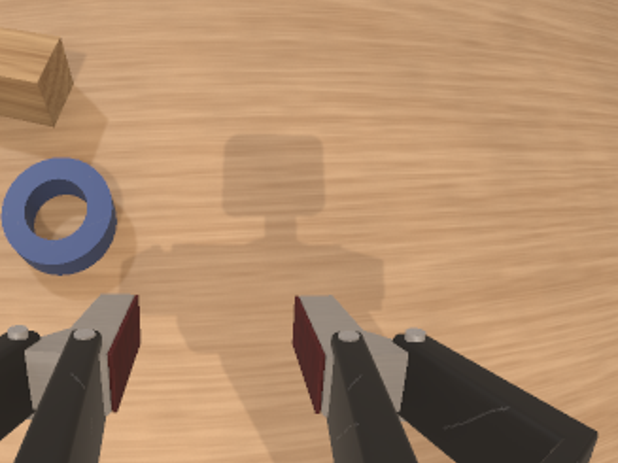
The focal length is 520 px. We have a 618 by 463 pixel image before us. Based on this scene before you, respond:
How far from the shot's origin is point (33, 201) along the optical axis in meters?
0.230

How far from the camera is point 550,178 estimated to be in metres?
0.323

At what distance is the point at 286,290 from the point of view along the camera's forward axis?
25.7cm

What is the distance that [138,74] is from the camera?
28.2 cm

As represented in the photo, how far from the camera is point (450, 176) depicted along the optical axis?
0.995ft

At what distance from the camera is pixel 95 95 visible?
27.1 centimetres

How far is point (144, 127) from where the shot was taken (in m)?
0.271

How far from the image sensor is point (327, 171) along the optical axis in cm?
28.6
